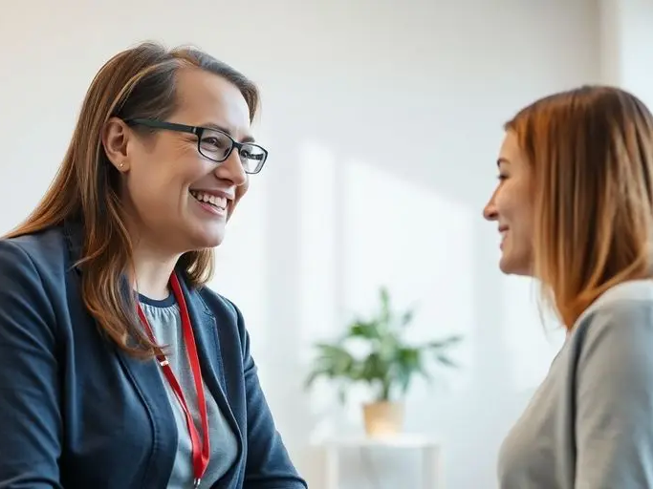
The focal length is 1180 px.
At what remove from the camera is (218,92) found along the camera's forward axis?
6.05ft

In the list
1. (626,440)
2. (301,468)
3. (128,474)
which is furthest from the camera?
(301,468)

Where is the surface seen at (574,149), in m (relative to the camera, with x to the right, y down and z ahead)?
(0.28, -0.11, 1.34)

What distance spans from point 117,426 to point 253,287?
3385 millimetres

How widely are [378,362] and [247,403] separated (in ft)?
8.80

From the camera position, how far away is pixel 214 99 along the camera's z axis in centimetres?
183

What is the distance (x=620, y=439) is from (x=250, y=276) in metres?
3.79

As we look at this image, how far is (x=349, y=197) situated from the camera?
5.03 meters

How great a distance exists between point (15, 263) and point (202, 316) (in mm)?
394

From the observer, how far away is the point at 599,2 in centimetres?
510

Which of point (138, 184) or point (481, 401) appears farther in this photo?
point (481, 401)

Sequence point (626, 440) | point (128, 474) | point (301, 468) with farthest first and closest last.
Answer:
point (301, 468)
point (128, 474)
point (626, 440)

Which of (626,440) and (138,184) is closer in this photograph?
(626,440)

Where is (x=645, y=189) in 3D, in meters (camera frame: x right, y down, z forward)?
(0.36, -0.06, 1.32)

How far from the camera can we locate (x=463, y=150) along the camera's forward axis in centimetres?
509

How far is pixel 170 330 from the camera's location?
1.77 m

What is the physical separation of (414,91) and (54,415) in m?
3.79

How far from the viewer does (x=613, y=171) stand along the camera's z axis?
1.32 m

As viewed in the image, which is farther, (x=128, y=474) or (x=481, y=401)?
(x=481, y=401)

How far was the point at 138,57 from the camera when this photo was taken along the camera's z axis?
1.79 m

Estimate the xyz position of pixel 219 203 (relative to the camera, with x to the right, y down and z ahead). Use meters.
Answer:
(-0.17, -0.06, 1.82)

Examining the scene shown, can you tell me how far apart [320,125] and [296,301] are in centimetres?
76

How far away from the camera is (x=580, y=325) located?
4.14 ft
